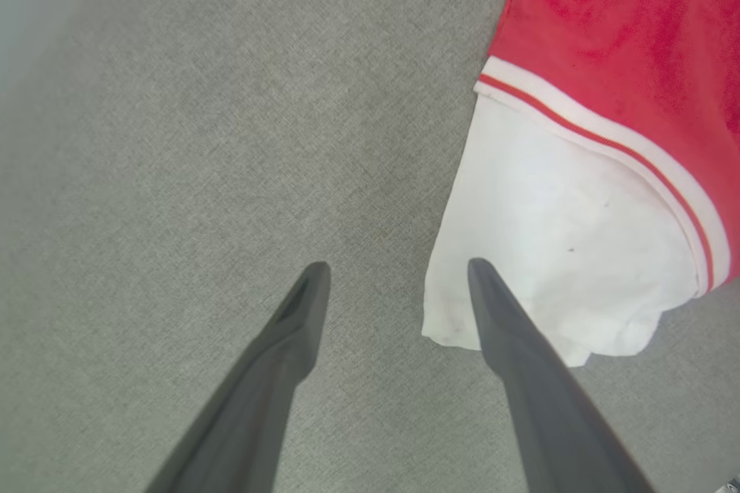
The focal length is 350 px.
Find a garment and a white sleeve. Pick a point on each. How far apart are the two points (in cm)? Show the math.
Garment: pixel (710, 91), depth ≈ 15.8 cm
White sleeve: pixel (551, 212), depth ≈ 17.1 cm
Offset across the image ≈ 9.2 cm
Depth offset = 17.1 − 15.8 = 1.3 cm
Total distance = √(offset across the image² + depth offset²) = √(9.2² + 1.3²) = 9.3 cm
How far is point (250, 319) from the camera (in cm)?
19.1
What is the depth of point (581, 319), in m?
0.17
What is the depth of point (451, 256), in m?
0.18
